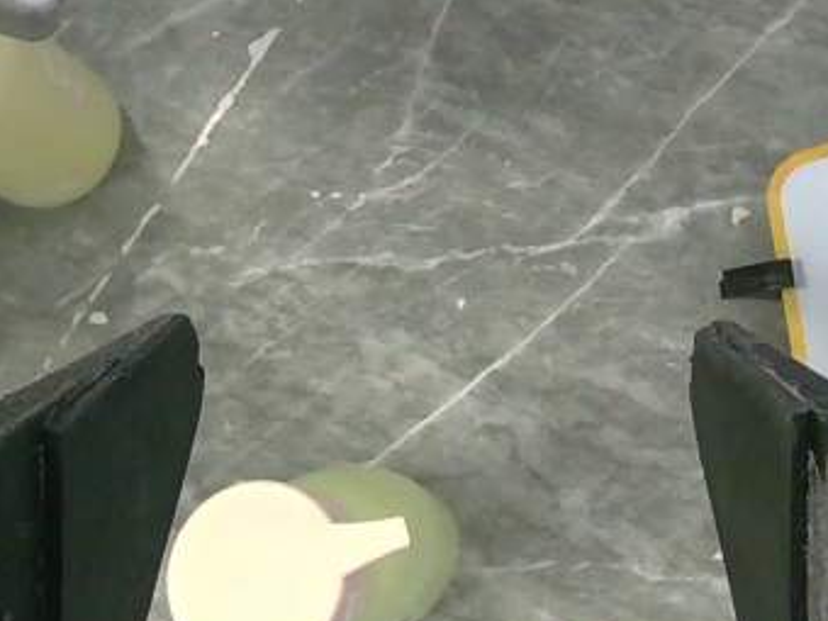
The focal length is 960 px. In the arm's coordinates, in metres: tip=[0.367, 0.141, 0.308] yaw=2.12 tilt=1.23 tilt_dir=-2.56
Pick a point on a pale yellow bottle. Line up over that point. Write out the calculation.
Pale yellow bottle: at (6, 115)
Spot straight below the gripper: (520, 485)
Error right in the image: about -0.208 m
Error up in the image: about 0.139 m
Image right, in the arm's axes = (cos(yaw), sin(yaw)) = (cos(2.12), sin(2.12)) = (-0.522, 0.853)
Image up, in the arm's axes = (-sin(yaw), cos(yaw)) = (-0.853, -0.522)
Move = error right * image right + error up * image up = -0.208 * (-0.522, 0.853) + 0.139 * (-0.853, -0.522) = (-0.010, -0.250) m
New position = tip + move = (0.367, 0.141) + (-0.010, -0.250) = (0.357, -0.109) m
Distance to move = sqrt((-0.010)^2 + (-0.250)^2) = 0.250 m
Lined up before the move (within 0.02 m)? 0.250 >= 0.02, so no
